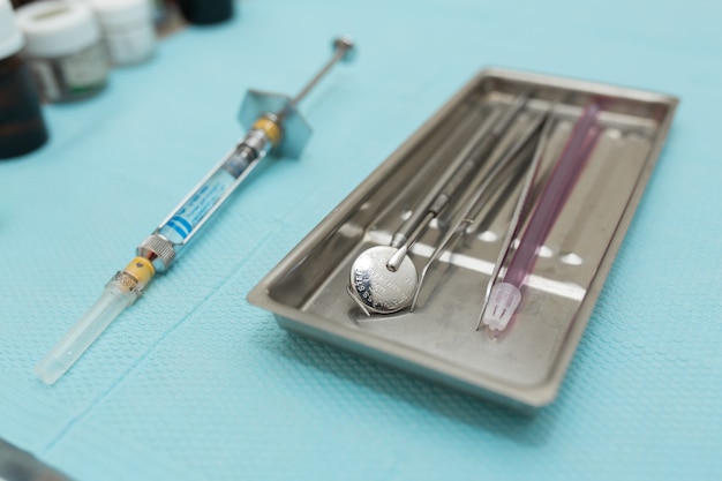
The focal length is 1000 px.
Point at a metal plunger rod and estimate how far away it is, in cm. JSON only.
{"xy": [326, 67], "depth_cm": 46.4}
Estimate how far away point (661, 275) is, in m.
0.355
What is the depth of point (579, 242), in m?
0.360
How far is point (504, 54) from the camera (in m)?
0.509
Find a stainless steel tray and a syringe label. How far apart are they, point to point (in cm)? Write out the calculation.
Stainless steel tray: at (476, 255), depth ≈ 35.5 cm
Syringe label: at (196, 208), depth ≈ 37.7 cm
Offset in the image plane ≈ 10.5 cm
Depth offset = 37.7 − 35.5 = 2.2 cm
Total distance = √(offset in the image plane² + depth offset²) = √(10.5² + 2.2²) = 10.7 cm
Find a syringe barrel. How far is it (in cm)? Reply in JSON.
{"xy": [212, 192], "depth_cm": 38.7}
